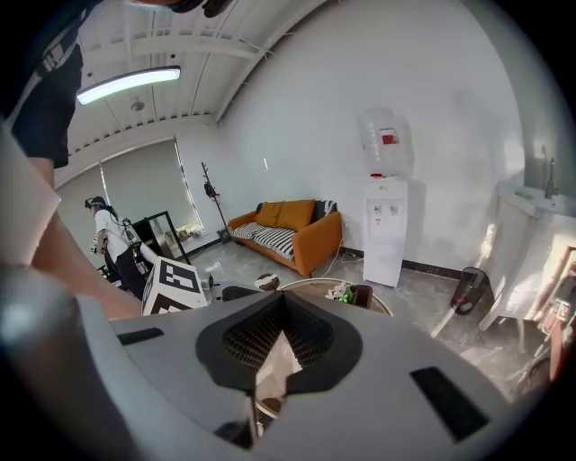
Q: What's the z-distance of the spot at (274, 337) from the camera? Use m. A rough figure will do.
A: It's roughly 0.08 meters from the lens.
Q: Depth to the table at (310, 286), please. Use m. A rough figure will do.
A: About 0.66 meters from the camera.
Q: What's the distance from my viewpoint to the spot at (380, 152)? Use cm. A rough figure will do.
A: Close to 71 centimeters.
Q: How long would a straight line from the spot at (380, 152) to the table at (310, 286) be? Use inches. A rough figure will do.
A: Somewhere around 36 inches.
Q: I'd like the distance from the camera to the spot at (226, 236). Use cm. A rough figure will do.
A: Depth: 266 centimeters.
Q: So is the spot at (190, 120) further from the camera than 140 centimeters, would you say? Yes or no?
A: yes
